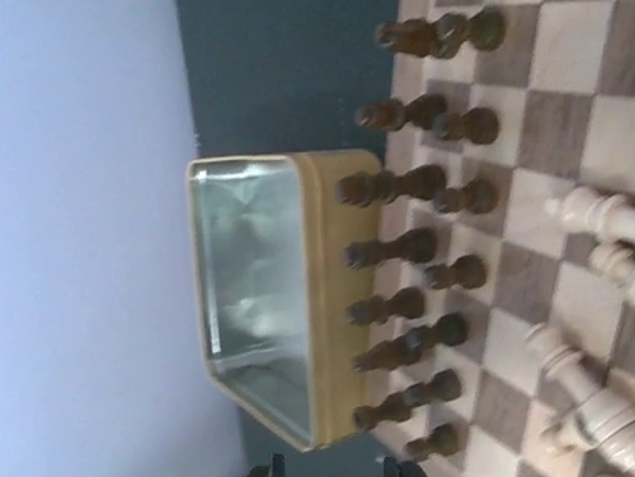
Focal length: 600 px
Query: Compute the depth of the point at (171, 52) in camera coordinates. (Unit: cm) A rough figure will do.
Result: about 69 cm
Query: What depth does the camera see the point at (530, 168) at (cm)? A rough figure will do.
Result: about 24 cm
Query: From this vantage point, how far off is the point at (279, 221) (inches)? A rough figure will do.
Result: about 18 in
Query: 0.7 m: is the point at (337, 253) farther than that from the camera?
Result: no
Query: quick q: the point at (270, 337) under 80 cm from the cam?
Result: yes
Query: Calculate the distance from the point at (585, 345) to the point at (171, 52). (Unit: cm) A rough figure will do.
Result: about 59 cm
